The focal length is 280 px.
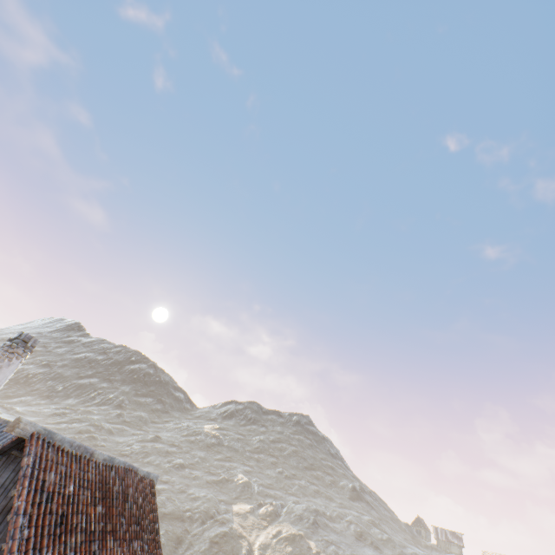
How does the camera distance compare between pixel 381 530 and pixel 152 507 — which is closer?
pixel 152 507

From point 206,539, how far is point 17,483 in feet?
138

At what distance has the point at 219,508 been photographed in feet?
148

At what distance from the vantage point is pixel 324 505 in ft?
199

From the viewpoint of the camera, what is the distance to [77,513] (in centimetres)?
702

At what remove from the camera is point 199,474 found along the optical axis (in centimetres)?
5503

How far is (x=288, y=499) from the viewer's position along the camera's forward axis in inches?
2279

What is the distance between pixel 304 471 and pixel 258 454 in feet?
45.2

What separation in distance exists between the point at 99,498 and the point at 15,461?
2902 millimetres

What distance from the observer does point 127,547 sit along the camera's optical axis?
850cm

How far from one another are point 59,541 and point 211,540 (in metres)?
40.8

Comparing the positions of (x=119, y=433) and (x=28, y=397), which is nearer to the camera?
(x=119, y=433)

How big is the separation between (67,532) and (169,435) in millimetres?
78044

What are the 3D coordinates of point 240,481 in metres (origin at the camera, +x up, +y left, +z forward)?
(-41.53, 7.50, 56.44)

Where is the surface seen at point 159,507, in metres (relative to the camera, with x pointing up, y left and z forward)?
(-32.02, 16.34, 38.59)

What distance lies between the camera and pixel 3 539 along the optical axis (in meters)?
5.42

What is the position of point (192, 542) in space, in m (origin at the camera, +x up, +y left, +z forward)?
(-33.24, 10.72, 34.81)

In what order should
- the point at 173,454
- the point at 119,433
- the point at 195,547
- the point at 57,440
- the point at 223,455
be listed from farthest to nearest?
1. the point at 223,455
2. the point at 119,433
3. the point at 173,454
4. the point at 195,547
5. the point at 57,440

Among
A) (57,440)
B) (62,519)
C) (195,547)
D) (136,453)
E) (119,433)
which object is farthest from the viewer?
(119,433)

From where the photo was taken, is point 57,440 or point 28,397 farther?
point 28,397

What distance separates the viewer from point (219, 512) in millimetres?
43750

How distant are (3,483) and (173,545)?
39.2m

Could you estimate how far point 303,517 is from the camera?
1918 inches
